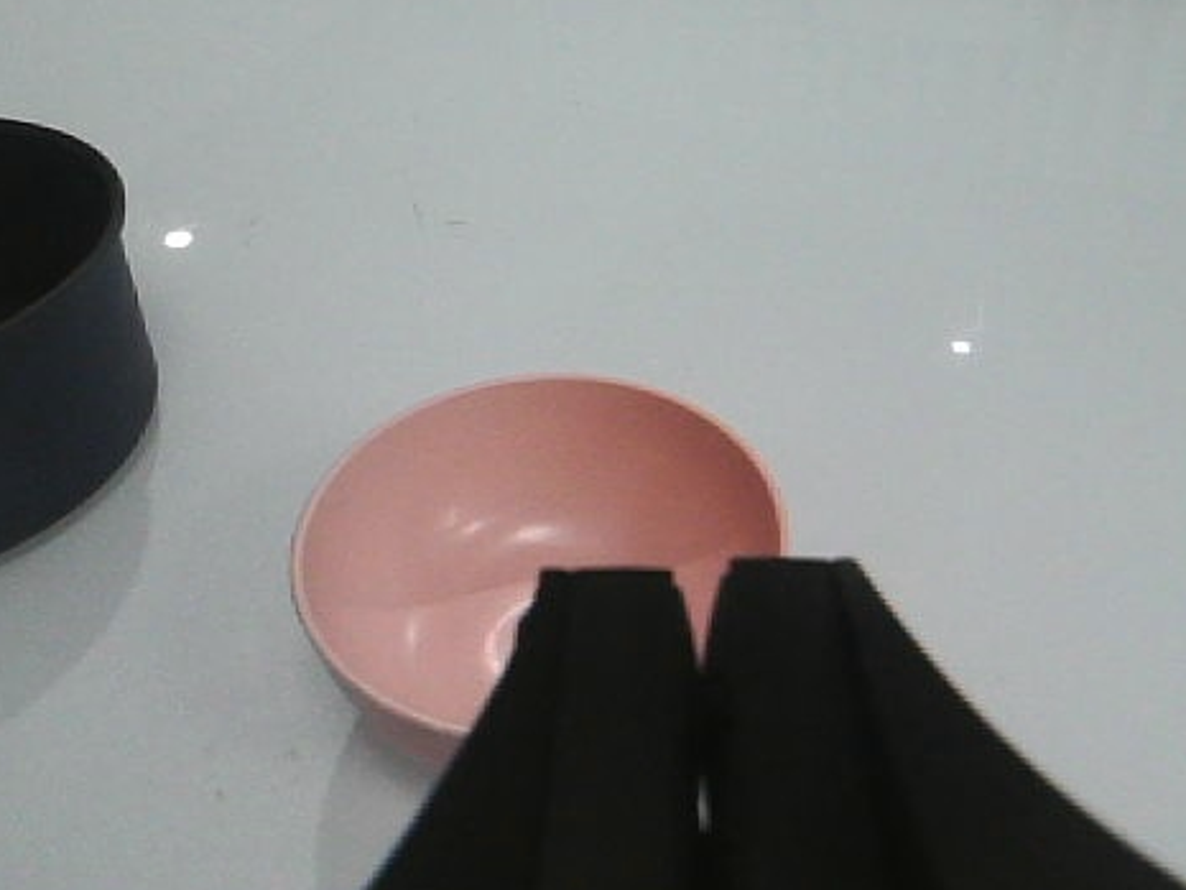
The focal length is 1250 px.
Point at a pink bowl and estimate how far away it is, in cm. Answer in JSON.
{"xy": [506, 480], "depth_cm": 39.7}
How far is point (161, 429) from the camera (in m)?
0.460
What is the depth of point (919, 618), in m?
0.398
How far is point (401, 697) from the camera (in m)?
0.343
